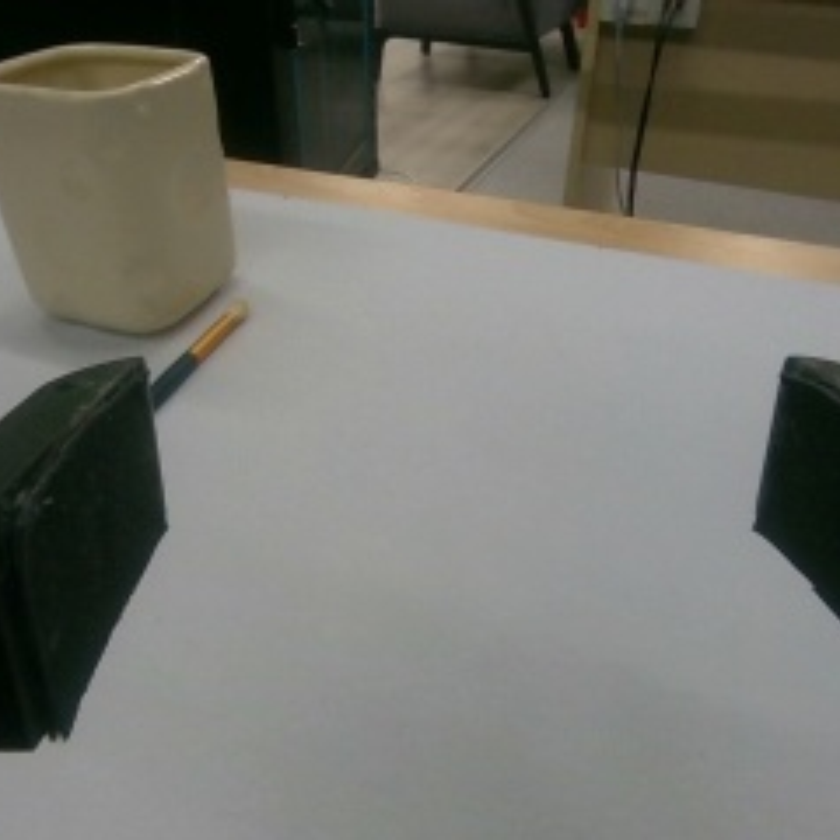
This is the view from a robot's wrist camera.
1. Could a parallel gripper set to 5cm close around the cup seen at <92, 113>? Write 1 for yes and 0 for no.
0
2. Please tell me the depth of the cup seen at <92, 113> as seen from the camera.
It's about 28.6cm away.
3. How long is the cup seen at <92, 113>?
13.8cm.
